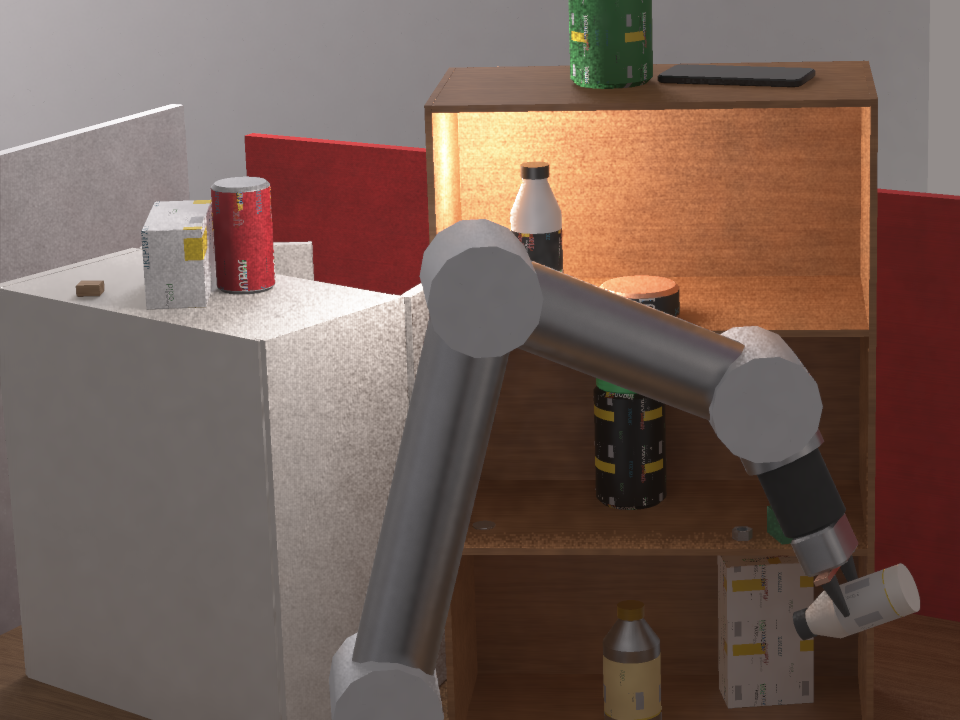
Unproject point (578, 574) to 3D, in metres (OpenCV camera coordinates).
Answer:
(0.114, 0.248, 3.059)

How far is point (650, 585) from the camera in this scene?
3.054 metres

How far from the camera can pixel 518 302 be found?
2456 mm

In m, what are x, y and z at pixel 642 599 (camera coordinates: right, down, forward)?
(0.188, 0.277, 3.060)

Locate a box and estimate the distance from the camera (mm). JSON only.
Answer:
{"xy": [763, 631], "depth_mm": 2959}

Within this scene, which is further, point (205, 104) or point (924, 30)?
point (924, 30)

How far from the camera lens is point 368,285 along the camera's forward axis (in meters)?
3.577

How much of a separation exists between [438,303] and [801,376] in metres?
0.368

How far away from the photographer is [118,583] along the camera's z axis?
3.007 m

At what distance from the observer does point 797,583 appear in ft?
9.671

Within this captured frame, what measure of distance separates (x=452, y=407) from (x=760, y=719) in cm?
66.8

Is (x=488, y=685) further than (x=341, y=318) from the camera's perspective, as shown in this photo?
Yes

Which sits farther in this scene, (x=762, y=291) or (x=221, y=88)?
(x=221, y=88)

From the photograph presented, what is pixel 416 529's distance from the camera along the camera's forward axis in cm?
252.9

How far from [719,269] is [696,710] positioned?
49.7 cm

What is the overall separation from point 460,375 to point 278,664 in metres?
0.531

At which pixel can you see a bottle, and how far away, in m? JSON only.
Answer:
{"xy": [631, 666], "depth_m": 2.901}

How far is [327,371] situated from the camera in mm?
2845

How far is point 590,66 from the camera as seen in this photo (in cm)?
274.7
